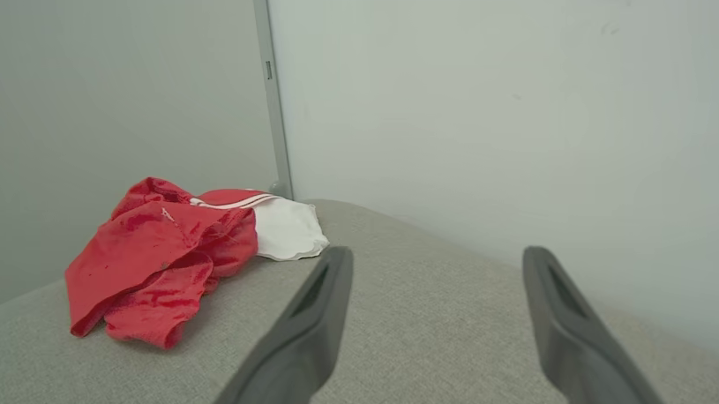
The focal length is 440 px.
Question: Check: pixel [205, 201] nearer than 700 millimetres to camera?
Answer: yes

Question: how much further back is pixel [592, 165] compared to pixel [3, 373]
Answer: 139 millimetres

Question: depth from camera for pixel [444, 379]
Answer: 309 millimetres

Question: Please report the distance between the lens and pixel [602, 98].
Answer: 489 millimetres

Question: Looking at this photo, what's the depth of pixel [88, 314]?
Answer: 400 millimetres

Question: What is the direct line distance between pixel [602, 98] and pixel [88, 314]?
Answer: 575 millimetres

